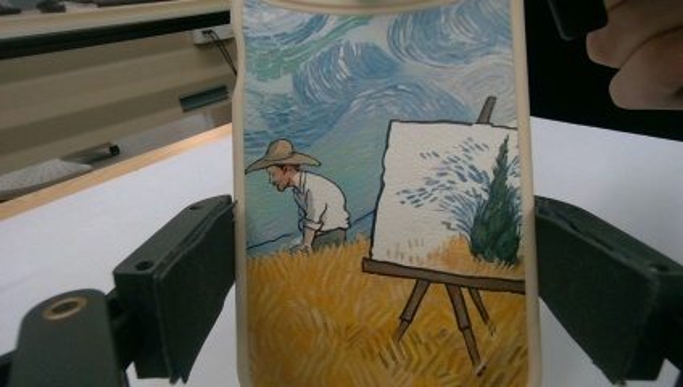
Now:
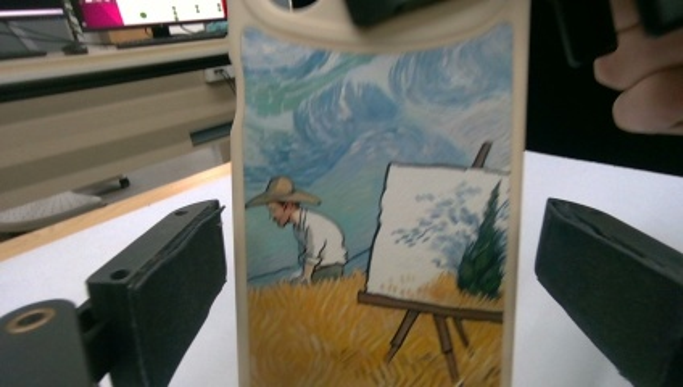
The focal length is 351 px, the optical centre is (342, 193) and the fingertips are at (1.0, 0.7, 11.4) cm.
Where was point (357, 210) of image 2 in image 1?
[358, 170]
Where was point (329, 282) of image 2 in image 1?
[331, 249]
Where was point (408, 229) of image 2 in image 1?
[413, 189]
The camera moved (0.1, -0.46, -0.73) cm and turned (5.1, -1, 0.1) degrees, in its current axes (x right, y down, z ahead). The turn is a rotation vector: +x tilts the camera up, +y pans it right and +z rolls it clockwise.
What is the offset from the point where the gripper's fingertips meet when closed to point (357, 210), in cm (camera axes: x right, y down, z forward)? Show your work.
Same point in image 1: (358, 170)
Lens distortion: small
Corrected for the turn = (358, 170) rotated by (-5.1, 1, -0.1) degrees = (364, 201)
Disparity in y = 201 − 210 = -9 px, too small to triangulate
Depth ≈ 8.1 cm
Right of the camera = (x − centre x) × depth ÷ focal length = (357 − 342) × 8.1 ÷ 351 = 0.3 cm
Down from the camera = (y − centre y) × depth ÷ focal length = (210 − 193) × 8.1 ÷ 351 = 0.4 cm
Offset = (right, down, depth) − fingertips = (0.3, 0.4, 8.1) − (1.0, 0.7, 11.4) = (-0.7, -0.3, -3.3) cm
Between the fingers? maybe
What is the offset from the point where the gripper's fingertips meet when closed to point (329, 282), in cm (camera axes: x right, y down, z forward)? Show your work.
Same point in image 1: (331, 249)
Lens distortion: small
Corrected for the turn = (331, 249) rotated by (-5.1, 1, -0.1) degrees = (337, 282)
Disparity in x = 337 − 329 = 8 px, too small to triangulate
Depth ≈ 8.3 cm
Right of the camera = (x − centre x) × depth ÷ focal length = (329 − 342) × 8.3 ÷ 351 = -0.3 cm
Down from the camera = (y − centre y) × depth ÷ focal length = (282 − 193) × 8.3 ÷ 351 = 2.1 cm
Offset = (right, down, depth) − fingertips = (-0.3, 2.1, 8.3) − (1.0, 0.7, 11.4) = (-1.3, 1.4, -3.1) cm
Between the fingers? maybe
